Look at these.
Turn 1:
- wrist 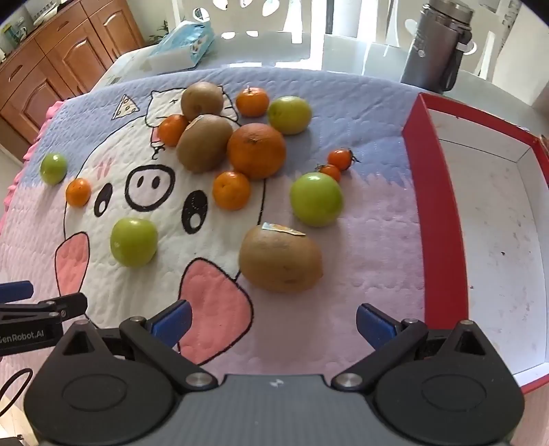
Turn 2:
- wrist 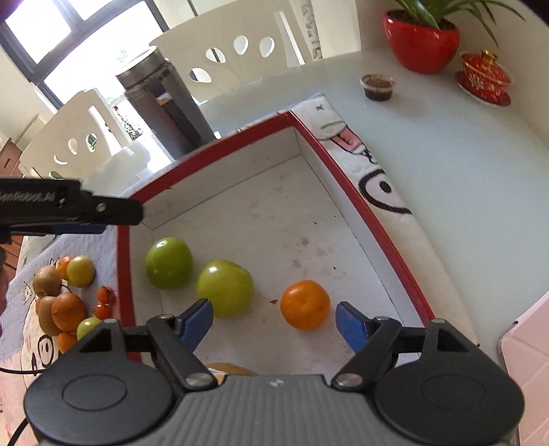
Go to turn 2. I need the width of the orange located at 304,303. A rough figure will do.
38 mm.

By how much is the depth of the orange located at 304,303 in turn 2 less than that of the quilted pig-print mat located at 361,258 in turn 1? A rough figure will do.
34 mm.

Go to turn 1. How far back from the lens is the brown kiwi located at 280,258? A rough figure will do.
182 mm.

